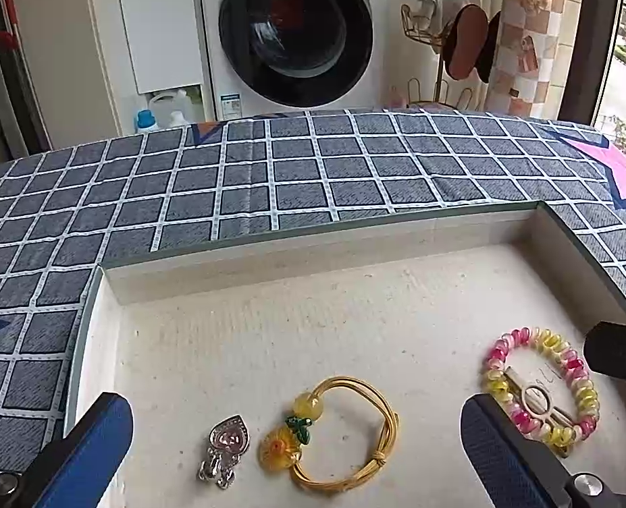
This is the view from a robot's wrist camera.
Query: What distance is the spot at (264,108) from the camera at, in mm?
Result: 1350 millimeters
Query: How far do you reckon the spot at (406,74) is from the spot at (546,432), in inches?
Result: 55.8 inches
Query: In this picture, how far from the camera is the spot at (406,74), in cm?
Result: 135.9 centimeters
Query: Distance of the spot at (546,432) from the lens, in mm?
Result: 158 millimeters
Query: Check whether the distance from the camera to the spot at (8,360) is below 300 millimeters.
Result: yes
